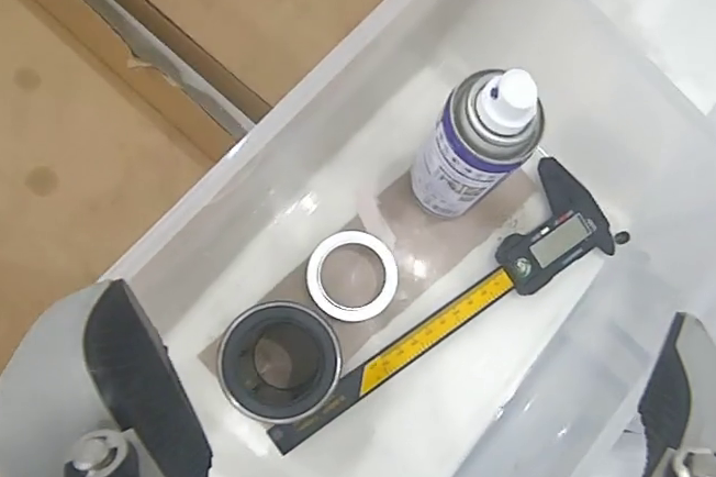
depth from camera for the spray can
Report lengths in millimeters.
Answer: 219 millimeters
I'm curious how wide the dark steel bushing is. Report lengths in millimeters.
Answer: 50 millimeters
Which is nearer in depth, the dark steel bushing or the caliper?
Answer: the dark steel bushing
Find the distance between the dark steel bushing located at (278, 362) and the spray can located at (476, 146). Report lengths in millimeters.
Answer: 130 millimeters
